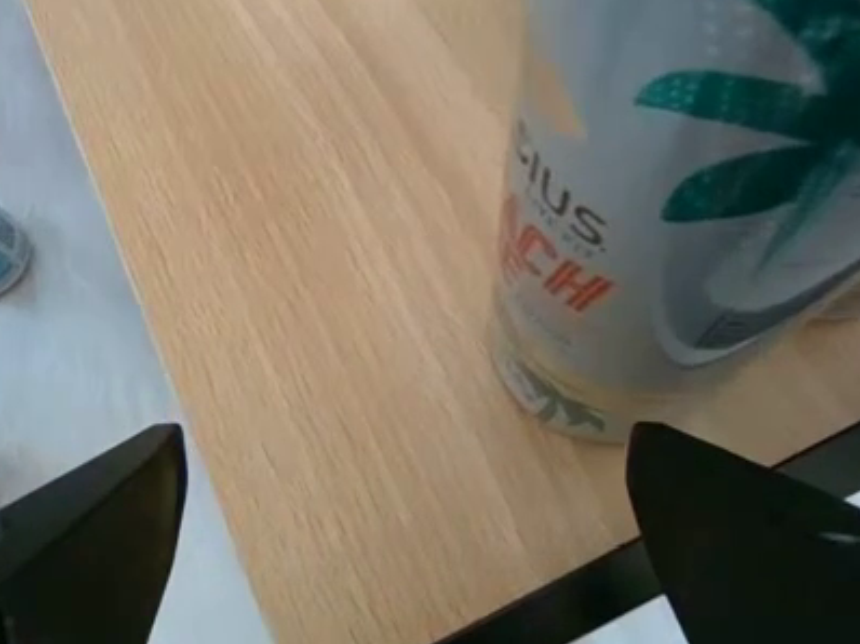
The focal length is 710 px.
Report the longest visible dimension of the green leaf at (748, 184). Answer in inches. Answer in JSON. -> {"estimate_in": 0.6}
